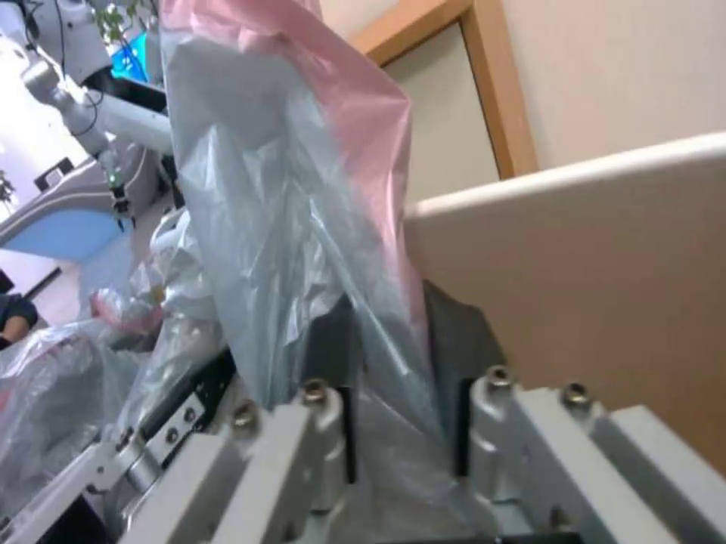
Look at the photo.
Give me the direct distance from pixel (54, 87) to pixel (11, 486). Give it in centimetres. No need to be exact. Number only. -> 120
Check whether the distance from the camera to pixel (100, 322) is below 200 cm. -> yes
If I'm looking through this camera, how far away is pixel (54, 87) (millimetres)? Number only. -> 1328
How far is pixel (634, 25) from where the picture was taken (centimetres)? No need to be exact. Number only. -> 55
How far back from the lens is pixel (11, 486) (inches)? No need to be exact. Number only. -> 24
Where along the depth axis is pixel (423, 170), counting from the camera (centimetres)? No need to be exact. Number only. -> 38
